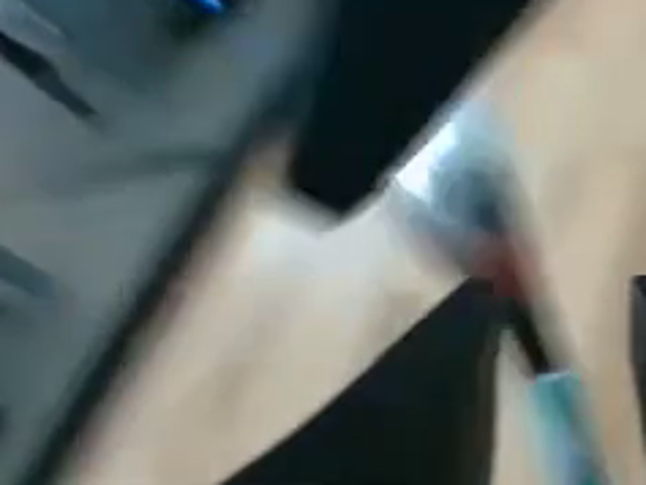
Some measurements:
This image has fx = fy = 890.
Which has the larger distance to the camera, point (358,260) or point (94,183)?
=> point (94,183)
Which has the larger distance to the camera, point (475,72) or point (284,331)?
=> point (284,331)
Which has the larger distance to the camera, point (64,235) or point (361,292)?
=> point (64,235)
